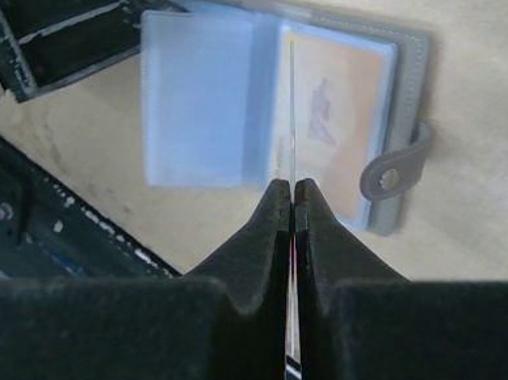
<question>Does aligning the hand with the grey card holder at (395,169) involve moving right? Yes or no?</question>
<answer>yes</answer>
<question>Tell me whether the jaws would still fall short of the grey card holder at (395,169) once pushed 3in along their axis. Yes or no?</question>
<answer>no</answer>
